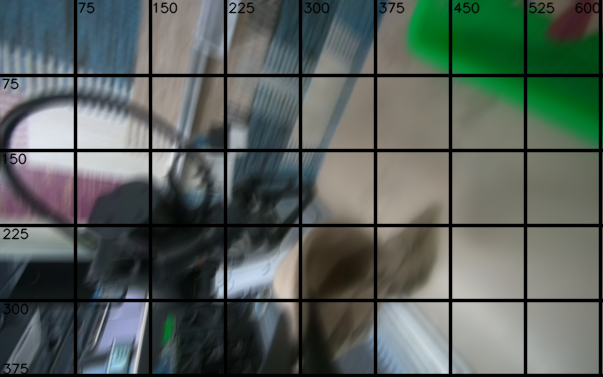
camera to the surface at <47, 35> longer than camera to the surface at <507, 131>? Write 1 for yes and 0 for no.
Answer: 1
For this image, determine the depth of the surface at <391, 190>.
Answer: about 44.8 centimetres
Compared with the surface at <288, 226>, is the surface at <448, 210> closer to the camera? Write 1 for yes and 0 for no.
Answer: 0
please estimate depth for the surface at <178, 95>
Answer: about 50.3 centimetres
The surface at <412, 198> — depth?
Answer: about 40.8 centimetres
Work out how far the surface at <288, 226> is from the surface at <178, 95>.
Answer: about 44.2 centimetres
